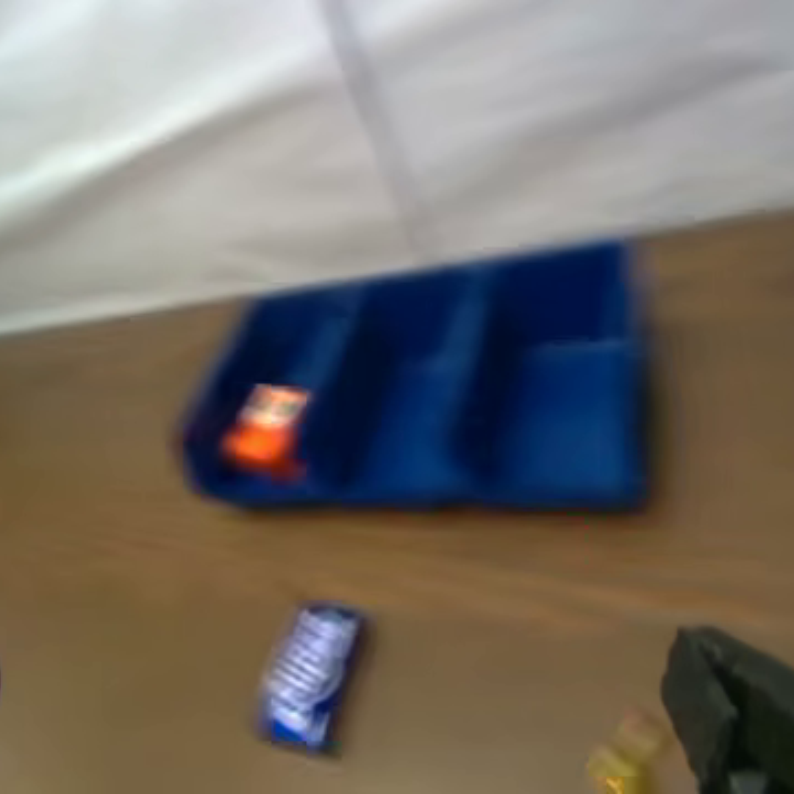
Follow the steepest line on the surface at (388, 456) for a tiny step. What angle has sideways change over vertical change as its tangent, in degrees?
89
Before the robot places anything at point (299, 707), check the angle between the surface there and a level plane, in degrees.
5
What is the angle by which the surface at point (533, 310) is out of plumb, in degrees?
7
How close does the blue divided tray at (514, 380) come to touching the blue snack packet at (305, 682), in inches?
2.8
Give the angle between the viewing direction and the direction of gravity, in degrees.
50
